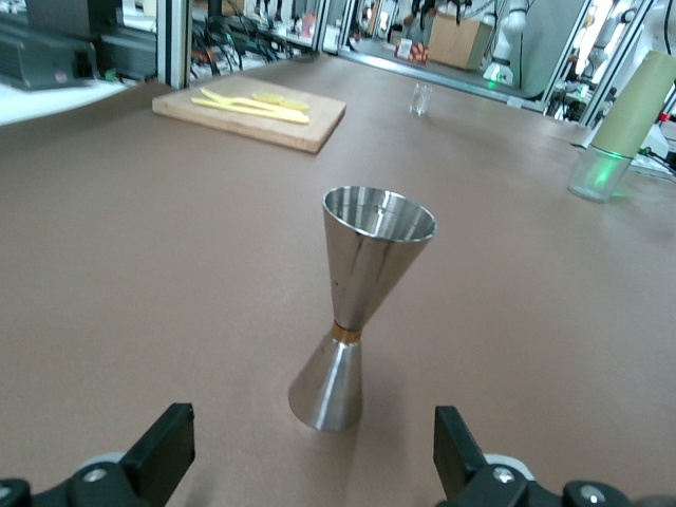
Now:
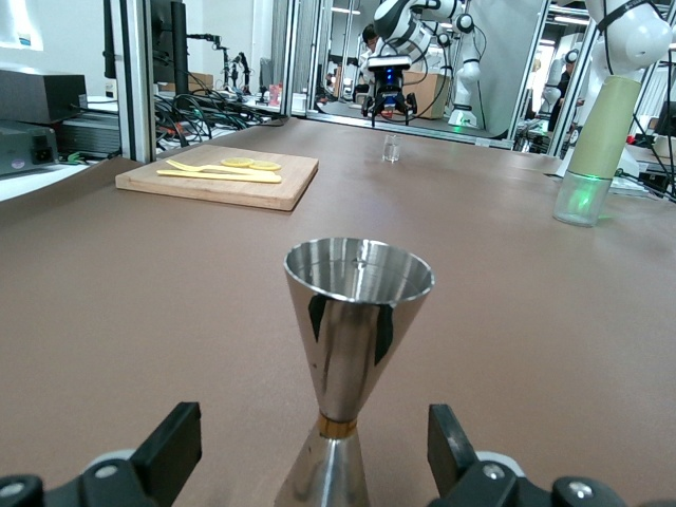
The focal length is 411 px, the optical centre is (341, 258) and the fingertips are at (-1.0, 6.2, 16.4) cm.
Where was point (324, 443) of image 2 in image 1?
[335, 345]
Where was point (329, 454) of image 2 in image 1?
[337, 354]
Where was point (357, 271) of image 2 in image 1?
[377, 216]
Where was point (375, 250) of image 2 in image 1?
[394, 201]
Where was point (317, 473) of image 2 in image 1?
[326, 368]
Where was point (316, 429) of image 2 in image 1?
[329, 335]
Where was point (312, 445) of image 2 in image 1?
[325, 347]
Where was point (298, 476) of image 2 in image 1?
[311, 371]
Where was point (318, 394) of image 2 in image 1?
[336, 307]
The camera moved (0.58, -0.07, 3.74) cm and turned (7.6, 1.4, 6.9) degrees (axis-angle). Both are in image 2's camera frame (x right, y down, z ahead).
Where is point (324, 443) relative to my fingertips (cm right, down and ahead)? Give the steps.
Match in image 1: (335, 345)
Lens distortion: small
With the camera's turn undone = (335, 345) rotated by (-7.6, -1.4, -6.9) degrees = (339, 405)
Parallax in y = 405 − 443 = -38 px
Pixels from centre = 405 − 258 = 147 px
Depth = (focal length × move down − pixels from centre × move ahead) / parallax = (411 × (-0.07) − 147 × 3.74) / (-38) = (-28.77 − 549.78) / (-38) = -578.55 / (-38) = 15.2 cm
Right of the camera = (x − centre x) × depth / focal length = (324 − 341) × 15.2 / 411 = -0.6 cm
Down from the camera = (y − centre y) × depth / focal length = (443 − 258) × 15.2 / 411 = 6.8 cm
From the fingertips = (right, down, depth) − fingertips = (-0.6, 6.8, 15.2) − (-1.0, 6.2, 16.4) = (0.4, 0.6, -1.2) cm
Between the fingers? yes
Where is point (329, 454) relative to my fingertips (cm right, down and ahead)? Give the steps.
Match in image 1: (337, 354)
Lens distortion: small
With the camera's turn undone = (337, 354) rotated by (-7.6, -1.4, -6.9) degrees = (342, 414)
Parallax in y = 414 − 454 = -40 px
Pixels from centre = 414 − 258 = 156 px
Depth = (focal length × move down − pixels from centre × move ahead) / parallax = (411 × (-0.07) − 156 × 3.74) / (-40) = (-28.77 − 583.44) / (-40) = -612.21 / (-40) = 15.3 cm
Right of the camera = (x − centre x) × depth / focal length = (329 − 341) × 15.3 / 411 = -0.4 cm
Down from the camera = (y − centre y) × depth / focal length = (454 − 258) × 15.3 / 411 = 7.3 cm
From the fingertips = (right, down, depth) − fingertips = (-0.4, 7.3, 15.3) − (-1.0, 6.2, 16.4) = (0.6, 1.1, -1.1) cm
Between the fingers? maybe
